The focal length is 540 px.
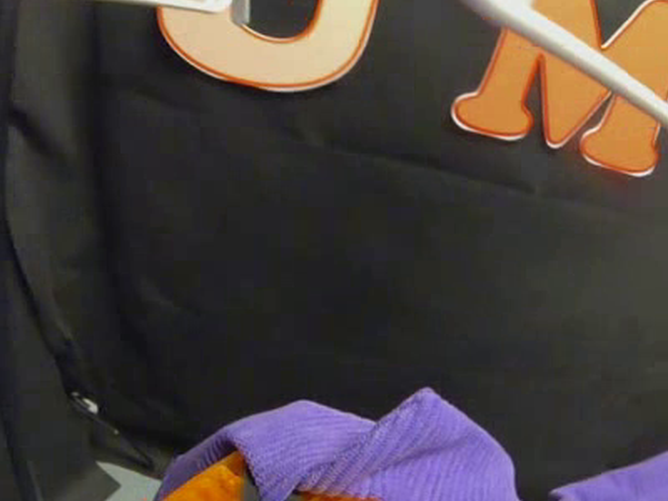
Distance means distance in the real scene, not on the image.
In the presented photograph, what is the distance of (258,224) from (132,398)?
1.823ft

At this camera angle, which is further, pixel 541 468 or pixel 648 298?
pixel 541 468

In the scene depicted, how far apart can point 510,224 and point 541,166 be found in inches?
4.36

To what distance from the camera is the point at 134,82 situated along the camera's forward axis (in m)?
0.692

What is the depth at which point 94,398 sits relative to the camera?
1.022 m

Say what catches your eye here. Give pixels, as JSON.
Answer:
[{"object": "purple garment", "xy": [446, 485]}]

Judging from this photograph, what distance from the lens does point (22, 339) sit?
0.770 metres

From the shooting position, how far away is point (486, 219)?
0.767 m

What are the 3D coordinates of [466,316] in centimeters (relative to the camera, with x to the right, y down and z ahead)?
(22.0, 12.6, 85.8)

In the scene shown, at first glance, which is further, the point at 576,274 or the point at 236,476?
the point at 576,274

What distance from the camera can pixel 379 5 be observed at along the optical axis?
0.605 metres

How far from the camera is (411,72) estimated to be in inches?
25.66

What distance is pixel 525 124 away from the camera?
681 millimetres

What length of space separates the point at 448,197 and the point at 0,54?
638 millimetres

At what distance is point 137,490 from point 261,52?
1.118 m

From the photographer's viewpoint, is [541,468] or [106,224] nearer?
[106,224]

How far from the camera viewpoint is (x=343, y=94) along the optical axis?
67.3cm

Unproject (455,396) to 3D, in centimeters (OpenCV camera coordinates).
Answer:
(22.9, 31.2, 94.8)
